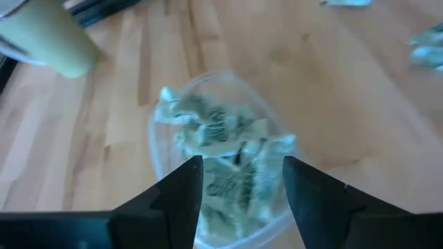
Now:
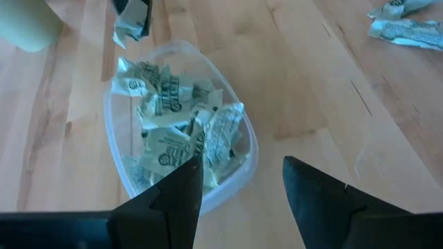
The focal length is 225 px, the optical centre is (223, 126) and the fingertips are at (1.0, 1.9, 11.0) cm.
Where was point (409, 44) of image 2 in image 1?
out of view
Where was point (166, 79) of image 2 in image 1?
[214, 110]
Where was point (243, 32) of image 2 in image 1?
[278, 59]
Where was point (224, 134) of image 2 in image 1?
[276, 167]
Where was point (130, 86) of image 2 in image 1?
[173, 114]
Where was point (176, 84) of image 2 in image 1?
[222, 115]
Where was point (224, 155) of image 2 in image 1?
[275, 189]
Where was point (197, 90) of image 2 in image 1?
[241, 119]
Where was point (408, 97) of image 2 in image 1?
out of view
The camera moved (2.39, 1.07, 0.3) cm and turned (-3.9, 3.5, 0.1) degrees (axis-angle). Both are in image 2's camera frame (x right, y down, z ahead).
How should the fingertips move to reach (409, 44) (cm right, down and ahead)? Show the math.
Match in image 1: out of view, so can't triangulate
Depth ≈ 18.5 cm
Right of the camera ≈ 15.5 cm
Down from the camera ≈ -6.9 cm
Offset = (right, down, depth) - fingertips = (15.5, -6.9, 18.5) - (1.0, 1.9, 11.0) = (14.5, -8.8, 7.5) cm
Would closing now pinch that exact spot? no
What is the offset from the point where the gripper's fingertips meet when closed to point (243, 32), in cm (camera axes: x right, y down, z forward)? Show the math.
Match in image 1: (278, 59)
Lens distortion: small
With the camera's turn undone = (278, 59) rotated by (3.9, -3.5, -0.1) degrees = (265, 43)
Disparity in x = 265 - 243 = 22 px
Pixels from centre = 265 - 223 = 42 px
Depth = (focal length · move right - pixels from centre · move ahead) / disparity = (225 · 2.39 - 42 · 0.3) / 22 = (537.75 - 12.6) / 22 = 525.15 / 22 = 23.9 cm
Right of the camera = (x - centre x) · depth / focal length = (243 - 223) · 23.9 / 225 = 2.1 cm
Down from the camera = (y - centre y) · depth / focal length = (32 - 126) · 23.9 / 225 = -10.0 cm
Offset = (right, down, depth) - fingertips = (2.1, -10.0, 23.9) - (1.0, 1.9, 11.0) = (1.1, -11.9, 12.9) cm
Would closing now pinch that exact spot? no
